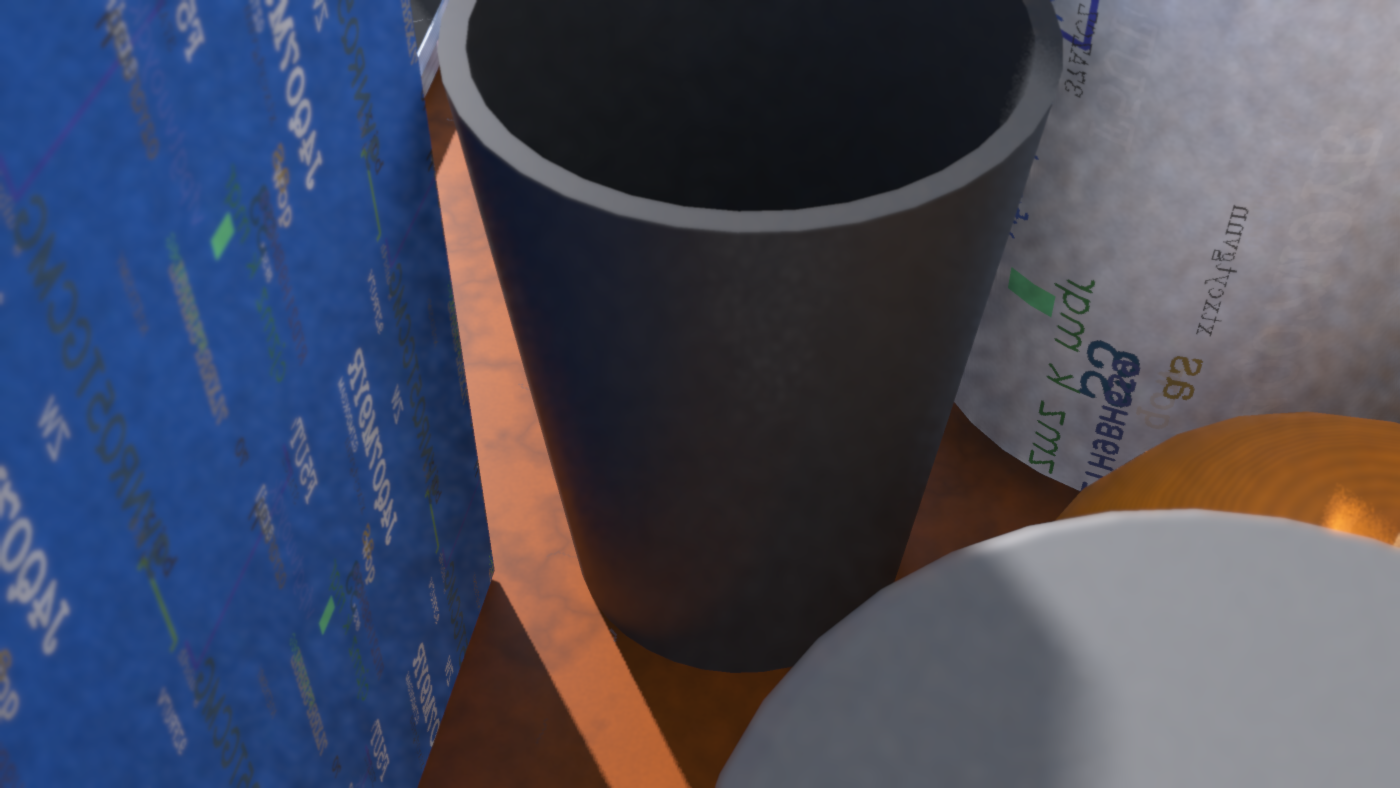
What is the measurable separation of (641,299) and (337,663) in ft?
0.17

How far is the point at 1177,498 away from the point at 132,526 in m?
0.10

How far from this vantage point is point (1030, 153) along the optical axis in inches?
6.95

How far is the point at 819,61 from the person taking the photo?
0.22m

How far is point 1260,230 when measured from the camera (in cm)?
20.5

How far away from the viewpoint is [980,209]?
0.17 meters

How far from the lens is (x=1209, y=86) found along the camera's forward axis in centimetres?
19.3

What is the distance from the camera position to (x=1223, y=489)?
6.71 inches

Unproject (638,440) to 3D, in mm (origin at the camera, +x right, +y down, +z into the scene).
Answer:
(-7, 5, 193)

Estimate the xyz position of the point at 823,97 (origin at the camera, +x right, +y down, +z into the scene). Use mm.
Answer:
(16, -39, 222)

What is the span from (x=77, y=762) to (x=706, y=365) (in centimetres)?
7.7

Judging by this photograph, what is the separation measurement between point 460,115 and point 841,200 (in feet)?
0.23

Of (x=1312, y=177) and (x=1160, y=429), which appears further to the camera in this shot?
(x=1160, y=429)

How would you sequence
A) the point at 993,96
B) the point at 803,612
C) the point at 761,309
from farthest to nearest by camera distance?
the point at 803,612 → the point at 993,96 → the point at 761,309

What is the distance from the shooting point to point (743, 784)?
0.280ft

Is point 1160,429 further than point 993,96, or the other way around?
point 1160,429

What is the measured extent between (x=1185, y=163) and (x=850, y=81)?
0.04 m

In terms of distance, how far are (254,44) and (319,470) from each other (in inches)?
1.82

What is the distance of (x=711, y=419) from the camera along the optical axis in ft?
0.61

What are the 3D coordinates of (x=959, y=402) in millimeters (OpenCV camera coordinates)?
(40, 1, 258)

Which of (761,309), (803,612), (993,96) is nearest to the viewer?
(761,309)

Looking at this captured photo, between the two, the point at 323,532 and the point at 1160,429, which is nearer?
the point at 323,532

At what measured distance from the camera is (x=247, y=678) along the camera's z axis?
0.514 feet
